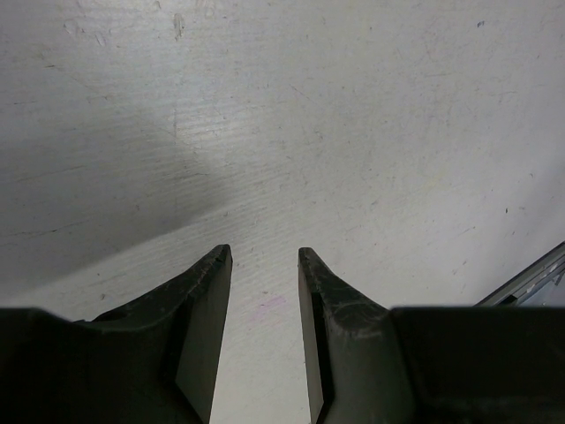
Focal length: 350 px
What's the depth of pixel (269, 163) in this frame (mm)? Just the number.
175
What's the depth of pixel (471, 115) in this frame (mm)? Just the number.
256
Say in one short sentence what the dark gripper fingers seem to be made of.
They seem to be made of dark plastic, though it's hard to be certain.
What's the distance to the bare white table at (372, 132) from the camera position (mm)? Just the number.
205
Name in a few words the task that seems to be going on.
Unclear; the open gripper holds nothing
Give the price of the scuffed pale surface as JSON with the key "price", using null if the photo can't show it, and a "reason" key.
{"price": null, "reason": "The photo doesn't show what the surface cost."}
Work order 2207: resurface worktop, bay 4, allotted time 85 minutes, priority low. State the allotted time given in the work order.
85 minutes
